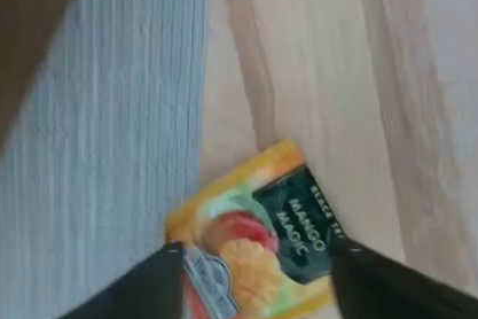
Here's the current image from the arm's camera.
Along the gripper's pointing direction, the orange-yellow square tea sachet @ x=255, y=249 lies ahead of the fingertips by 2.1 cm.
